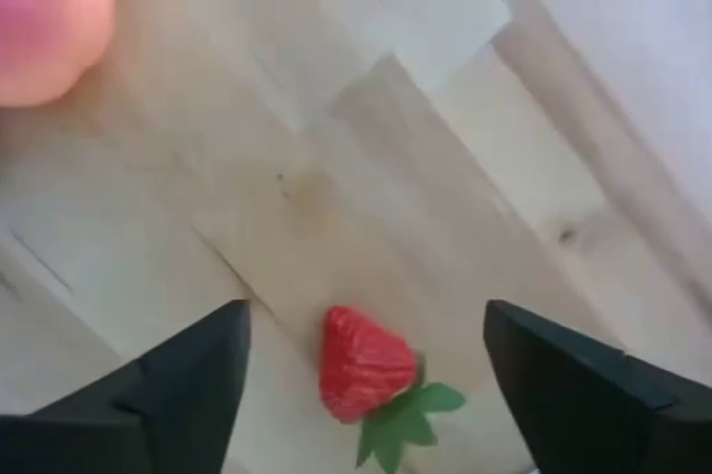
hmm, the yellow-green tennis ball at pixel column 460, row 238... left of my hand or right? not in view
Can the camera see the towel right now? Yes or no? no
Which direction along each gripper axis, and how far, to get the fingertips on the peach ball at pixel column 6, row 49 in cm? left 8.6 centimetres, up 6.2 centimetres, forward 1.2 centimetres
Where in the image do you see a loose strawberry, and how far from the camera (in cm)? column 368, row 367, 13.0 centimetres
